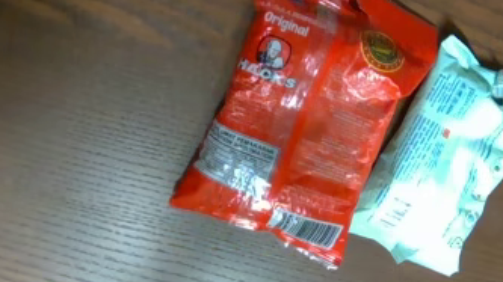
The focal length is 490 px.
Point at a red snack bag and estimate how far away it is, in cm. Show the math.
Position in the image: (339, 53)
Endpoints: (236, 71), (386, 129)
Apparent span = √((386 - 236)² + (129 - 71)²) = 161 px
True span ≈ 8.8 cm
Depth = focal length × true span / apparent span = 490 × 8.8 / 161 = 26.8 cm
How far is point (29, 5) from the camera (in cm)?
27.5
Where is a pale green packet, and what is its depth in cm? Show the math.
Position in the image: (473, 127)
Endpoints: (388, 250), (502, 74)
Apparent span = √((502 - 388)² + (250 - 74)²) = 210 px
True span ≈ 12.7 cm
Depth = focal length × true span / apparent span = 490 × 12.7 / 210 = 29.6 cm
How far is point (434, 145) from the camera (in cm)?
28.4
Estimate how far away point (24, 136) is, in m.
0.291
